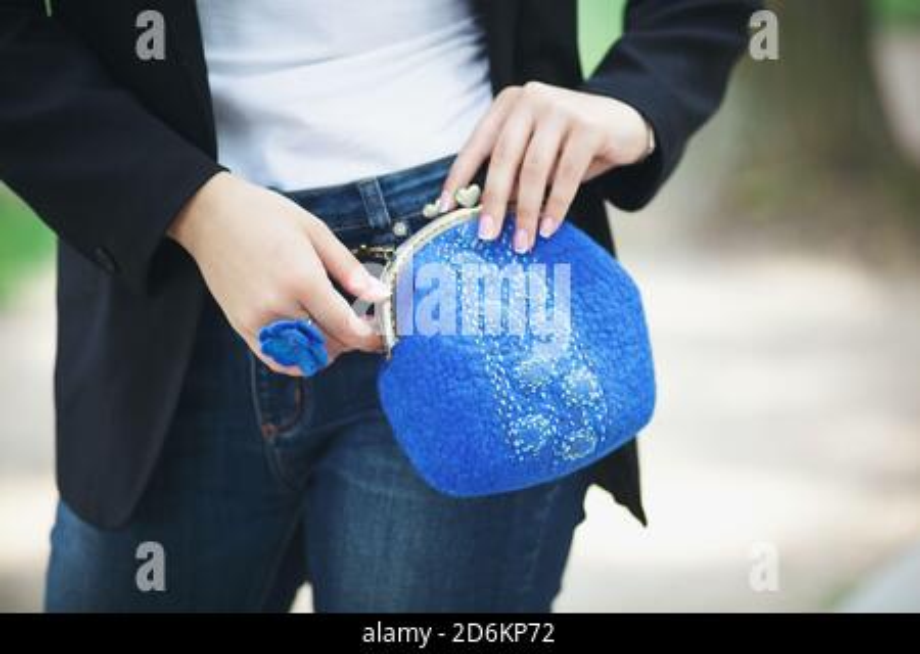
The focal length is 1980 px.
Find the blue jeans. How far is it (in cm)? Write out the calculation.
Location: (311, 485)
Edge pixels: (58, 522), (585, 473)
Span in the image = √((585 - 58)² + (522 - 473)²) = 529 px
Actual span ≈ 37.0 cm
Depth = focal length × actual span / span in the image = 1980 × 37.0 / 529 = 138.5 cm
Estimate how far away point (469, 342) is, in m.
1.242
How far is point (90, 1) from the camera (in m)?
1.275
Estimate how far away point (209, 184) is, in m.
1.224
